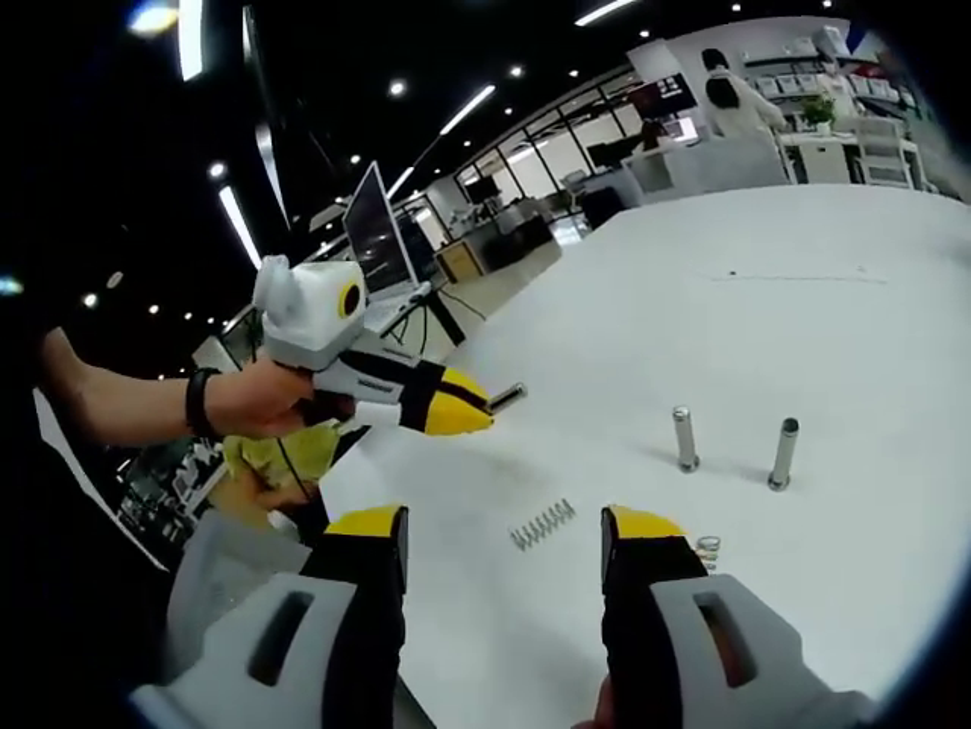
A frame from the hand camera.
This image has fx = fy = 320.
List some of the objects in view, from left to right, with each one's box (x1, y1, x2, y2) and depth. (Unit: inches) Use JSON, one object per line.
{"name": "black computer monitor", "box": [343, 163, 419, 299], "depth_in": 22.1}
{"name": "black computer monitor", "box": [466, 176, 501, 204], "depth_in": 182.4}
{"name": "metal pin", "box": [486, 383, 528, 415], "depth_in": 9.0}
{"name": "metal spring", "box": [510, 498, 577, 551], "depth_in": 9.1}
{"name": "white chair", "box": [561, 170, 589, 213], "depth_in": 179.7}
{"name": "black computer monitor", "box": [587, 135, 642, 169], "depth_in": 165.4}
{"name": "metal pin", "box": [672, 406, 699, 474], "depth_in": 7.6}
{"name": "metal spring", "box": [695, 536, 721, 573], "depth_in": 5.7}

